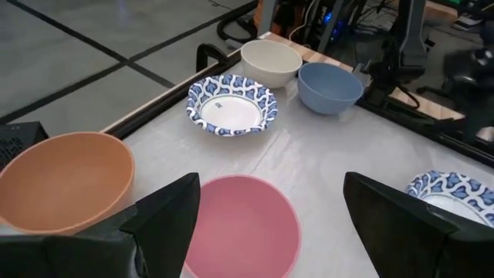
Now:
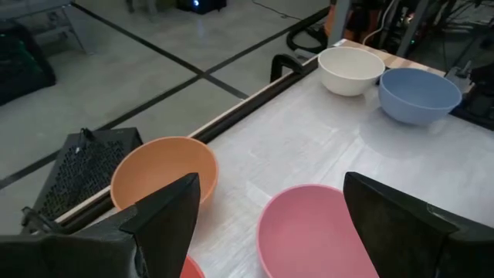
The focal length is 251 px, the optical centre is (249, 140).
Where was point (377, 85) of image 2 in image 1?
[296, 78]
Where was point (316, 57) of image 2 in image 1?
[239, 49]
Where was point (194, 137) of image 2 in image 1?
[107, 131]
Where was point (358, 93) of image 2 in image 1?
[279, 85]
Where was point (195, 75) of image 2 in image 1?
[117, 62]
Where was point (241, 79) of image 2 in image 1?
[170, 68]
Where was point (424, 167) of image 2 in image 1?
[335, 153]
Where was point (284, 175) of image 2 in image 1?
[209, 168]
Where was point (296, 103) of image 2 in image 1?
[222, 95]
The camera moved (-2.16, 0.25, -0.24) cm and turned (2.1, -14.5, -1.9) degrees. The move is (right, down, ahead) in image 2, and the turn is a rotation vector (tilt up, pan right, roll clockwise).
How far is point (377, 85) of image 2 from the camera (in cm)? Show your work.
In image 1: (296, 78)
Lens distortion: small
Without the rotation = (296, 78) rotated by (-2.1, 14.5, 1.9) degrees = (368, 86)
Parallax in x = 368 − 377 = -9 px, too small to triangulate
Depth ≈ 64.1 cm
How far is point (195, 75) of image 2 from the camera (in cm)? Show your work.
In image 1: (117, 62)
Lens distortion: small
Without the rotation = (117, 62) rotated by (-2.1, 14.5, 1.9) degrees = (193, 76)
Parallax in x = 193 − 195 = -2 px, too small to triangulate
Depth ≈ 197.5 cm
